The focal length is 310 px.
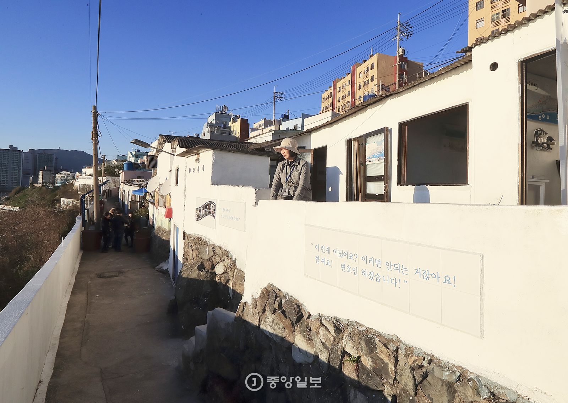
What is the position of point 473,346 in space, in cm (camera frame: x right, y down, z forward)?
(136, 104, 225)

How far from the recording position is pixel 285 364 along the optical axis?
13.3ft

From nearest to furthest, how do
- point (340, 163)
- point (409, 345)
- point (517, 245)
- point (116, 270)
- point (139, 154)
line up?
point (517, 245) → point (409, 345) → point (340, 163) → point (116, 270) → point (139, 154)

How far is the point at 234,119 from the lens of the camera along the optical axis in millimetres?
55469

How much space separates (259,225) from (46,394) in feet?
14.3

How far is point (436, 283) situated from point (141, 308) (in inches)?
347

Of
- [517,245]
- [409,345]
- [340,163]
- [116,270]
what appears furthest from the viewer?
[116,270]

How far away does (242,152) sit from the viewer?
895 cm

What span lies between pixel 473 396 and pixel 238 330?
3.70 metres

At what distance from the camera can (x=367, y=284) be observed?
3.06m

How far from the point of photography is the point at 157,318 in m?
8.52

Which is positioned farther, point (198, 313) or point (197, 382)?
point (198, 313)

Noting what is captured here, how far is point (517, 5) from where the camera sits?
28.3 metres

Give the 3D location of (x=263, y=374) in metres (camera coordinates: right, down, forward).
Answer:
(-0.28, 2.41, 4.37)

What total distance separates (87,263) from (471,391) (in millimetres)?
14356

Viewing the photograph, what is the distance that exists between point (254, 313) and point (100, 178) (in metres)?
41.0

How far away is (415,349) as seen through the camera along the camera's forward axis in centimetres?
262

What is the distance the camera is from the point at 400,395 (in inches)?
103

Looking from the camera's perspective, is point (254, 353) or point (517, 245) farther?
point (254, 353)

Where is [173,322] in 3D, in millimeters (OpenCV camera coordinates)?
(-2908, 3173, 8211)

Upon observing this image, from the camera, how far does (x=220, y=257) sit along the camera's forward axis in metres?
7.62

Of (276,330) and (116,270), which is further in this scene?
(116,270)

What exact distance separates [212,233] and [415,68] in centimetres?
2786
